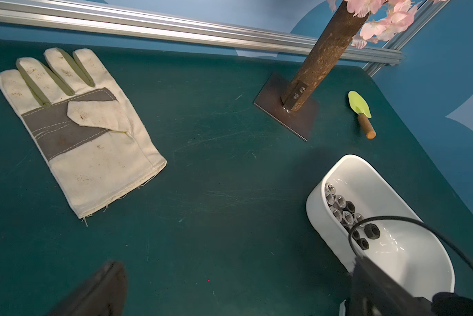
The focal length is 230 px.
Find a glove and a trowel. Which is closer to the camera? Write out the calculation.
Glove: pixel (69, 102), depth ≈ 33.1 cm
Trowel: pixel (358, 104), depth ≈ 62.2 cm
Depths: 33.1 < 62.2
Answer: glove
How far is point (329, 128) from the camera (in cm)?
53.6
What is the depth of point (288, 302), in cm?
31.3
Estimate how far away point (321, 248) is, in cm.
37.2
